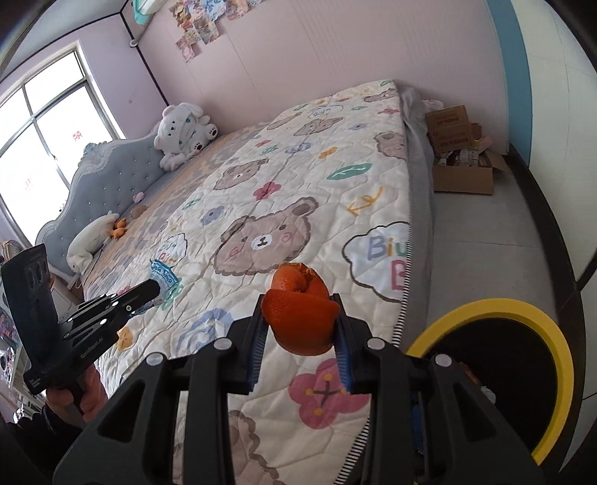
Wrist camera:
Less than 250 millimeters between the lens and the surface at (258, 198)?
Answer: Nope
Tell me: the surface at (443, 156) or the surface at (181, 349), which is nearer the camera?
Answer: The surface at (181, 349)
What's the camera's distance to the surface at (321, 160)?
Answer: Around 613 millimeters
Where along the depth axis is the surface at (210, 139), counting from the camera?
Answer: Around 1940 millimeters
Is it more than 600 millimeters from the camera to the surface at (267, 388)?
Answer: Nope
